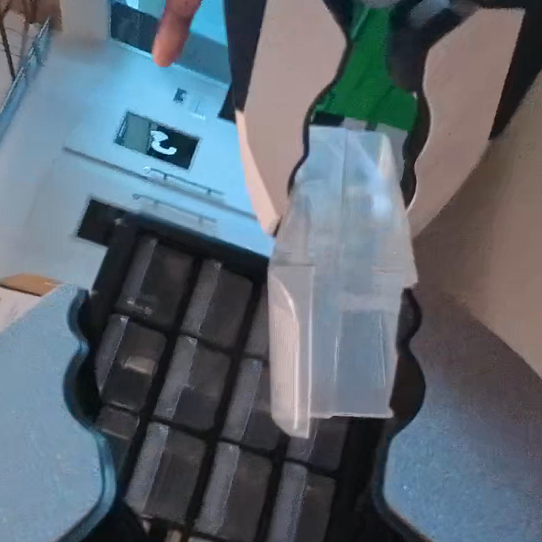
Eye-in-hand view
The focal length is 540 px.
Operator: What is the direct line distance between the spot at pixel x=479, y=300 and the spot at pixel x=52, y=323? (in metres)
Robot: Roughly 0.262 m in a straight line.
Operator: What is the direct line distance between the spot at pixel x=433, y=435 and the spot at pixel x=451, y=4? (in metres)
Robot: Roughly 0.148 m in a straight line.
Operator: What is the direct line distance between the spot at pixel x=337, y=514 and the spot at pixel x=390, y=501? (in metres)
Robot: Roughly 0.301 m in a straight line.
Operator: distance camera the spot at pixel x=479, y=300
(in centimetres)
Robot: It's 31.2 cm away.
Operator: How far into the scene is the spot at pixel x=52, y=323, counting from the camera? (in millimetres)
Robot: Around 105 mm.
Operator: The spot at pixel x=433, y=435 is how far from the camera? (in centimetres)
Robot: Its depth is about 8.1 cm.
